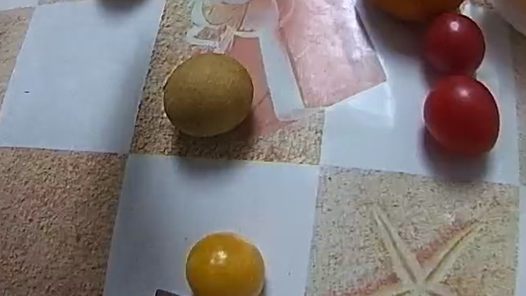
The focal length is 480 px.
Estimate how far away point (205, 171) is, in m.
0.152
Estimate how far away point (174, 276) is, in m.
0.146
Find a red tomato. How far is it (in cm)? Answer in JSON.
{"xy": [460, 109], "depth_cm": 12.4}
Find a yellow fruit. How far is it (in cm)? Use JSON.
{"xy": [221, 265], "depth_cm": 12.6}
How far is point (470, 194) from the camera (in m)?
0.136
